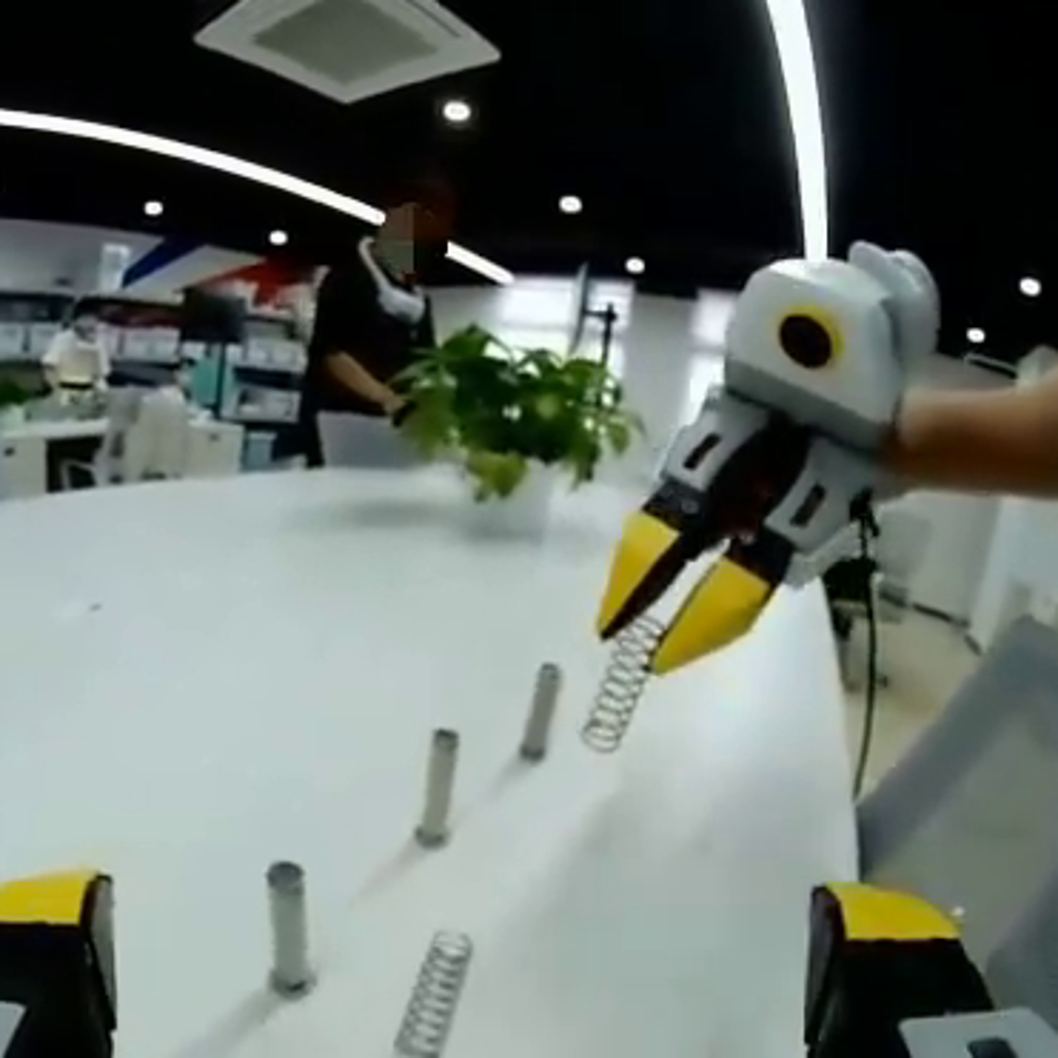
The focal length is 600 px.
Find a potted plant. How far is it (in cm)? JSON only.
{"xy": [531, 414], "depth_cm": 86.8}
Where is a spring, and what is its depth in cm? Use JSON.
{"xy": [423, 1028], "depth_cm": 16.5}
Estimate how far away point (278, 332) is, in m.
4.425
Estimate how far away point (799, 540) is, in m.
0.196
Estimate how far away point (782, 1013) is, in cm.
17.4
